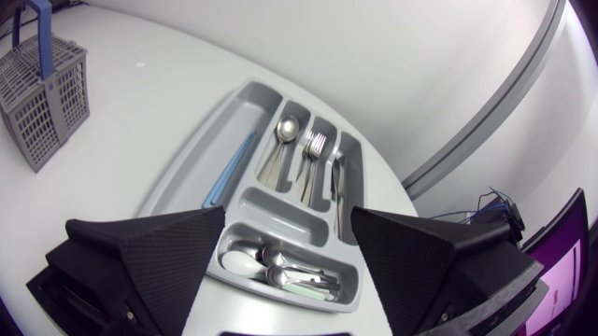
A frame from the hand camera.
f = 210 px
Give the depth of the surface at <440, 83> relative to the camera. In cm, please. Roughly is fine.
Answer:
Approximately 55 cm.
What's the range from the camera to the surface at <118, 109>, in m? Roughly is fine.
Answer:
Approximately 0.27 m.
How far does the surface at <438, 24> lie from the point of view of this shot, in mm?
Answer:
Approximately 422 mm.
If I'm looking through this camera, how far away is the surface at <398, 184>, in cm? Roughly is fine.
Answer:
Approximately 54 cm.
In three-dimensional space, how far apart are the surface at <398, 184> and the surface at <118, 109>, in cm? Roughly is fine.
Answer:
Approximately 67 cm.
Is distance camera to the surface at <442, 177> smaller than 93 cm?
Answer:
Yes.
